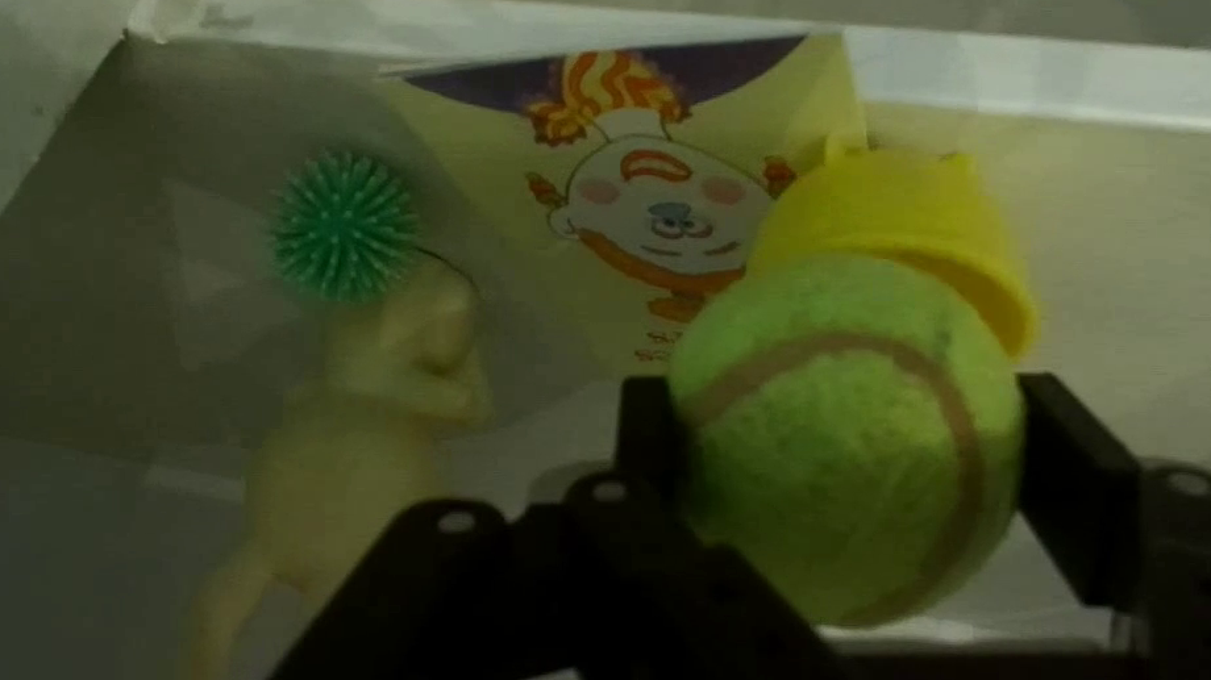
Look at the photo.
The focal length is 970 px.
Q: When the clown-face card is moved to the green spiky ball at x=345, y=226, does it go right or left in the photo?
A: Left
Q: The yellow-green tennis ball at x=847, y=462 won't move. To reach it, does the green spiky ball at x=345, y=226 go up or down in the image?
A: Down
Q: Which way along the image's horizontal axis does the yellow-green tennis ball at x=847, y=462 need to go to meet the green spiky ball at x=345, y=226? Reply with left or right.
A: Left
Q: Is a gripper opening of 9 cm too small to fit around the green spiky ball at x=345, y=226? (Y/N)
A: N
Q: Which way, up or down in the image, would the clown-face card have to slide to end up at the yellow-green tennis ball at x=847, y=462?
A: Down
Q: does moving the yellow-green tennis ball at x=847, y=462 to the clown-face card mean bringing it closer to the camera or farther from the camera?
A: Farther
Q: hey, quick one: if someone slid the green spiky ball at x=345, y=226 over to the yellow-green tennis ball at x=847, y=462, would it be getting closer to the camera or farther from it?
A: Closer
